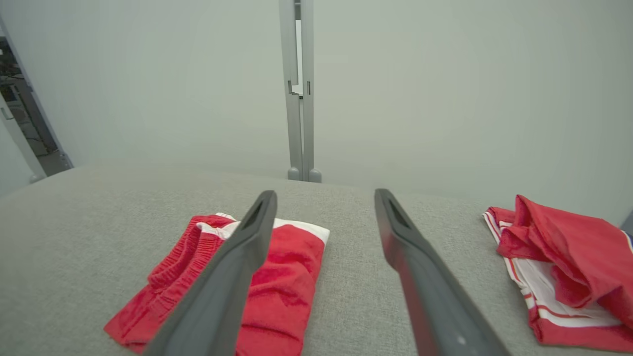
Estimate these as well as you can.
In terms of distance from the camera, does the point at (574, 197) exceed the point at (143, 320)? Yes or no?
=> yes
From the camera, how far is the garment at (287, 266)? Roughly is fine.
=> Looking through the camera, the garment at (287, 266) is about 22 centimetres away.
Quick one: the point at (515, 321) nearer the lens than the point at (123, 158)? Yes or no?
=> yes
